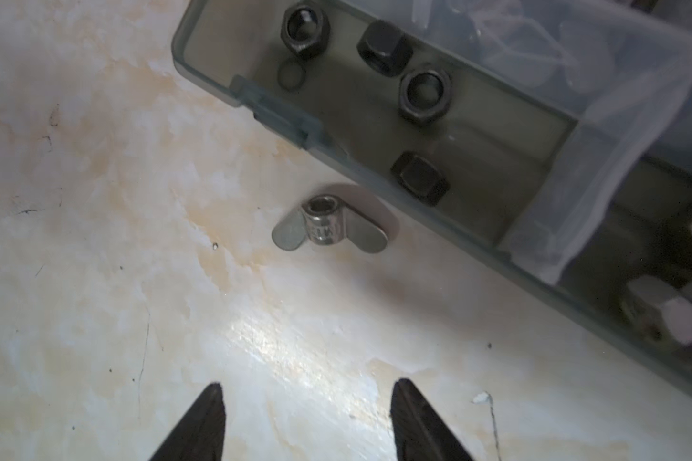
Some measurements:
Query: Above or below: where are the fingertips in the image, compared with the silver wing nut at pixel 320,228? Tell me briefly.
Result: The fingertips appear below the silver wing nut at pixel 320,228 in the image.
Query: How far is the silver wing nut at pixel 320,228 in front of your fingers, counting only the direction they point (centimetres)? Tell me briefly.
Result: I'd say 6.2 cm.
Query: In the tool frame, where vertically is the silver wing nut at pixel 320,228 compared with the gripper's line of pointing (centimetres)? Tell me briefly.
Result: 2.3 cm up in the tool frame.
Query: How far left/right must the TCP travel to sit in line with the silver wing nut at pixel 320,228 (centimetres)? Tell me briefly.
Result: It comes to 0.3 cm right.
